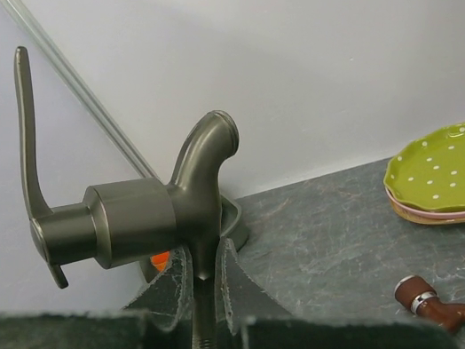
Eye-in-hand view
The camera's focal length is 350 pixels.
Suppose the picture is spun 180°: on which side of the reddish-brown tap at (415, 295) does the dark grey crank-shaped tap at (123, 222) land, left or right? right
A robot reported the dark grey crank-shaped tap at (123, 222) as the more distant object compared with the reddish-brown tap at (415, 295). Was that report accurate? no
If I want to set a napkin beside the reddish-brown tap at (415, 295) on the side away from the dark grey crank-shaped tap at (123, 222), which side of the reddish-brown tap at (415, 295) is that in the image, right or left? right
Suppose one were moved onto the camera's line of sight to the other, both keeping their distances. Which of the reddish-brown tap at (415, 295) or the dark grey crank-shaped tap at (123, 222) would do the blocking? the dark grey crank-shaped tap
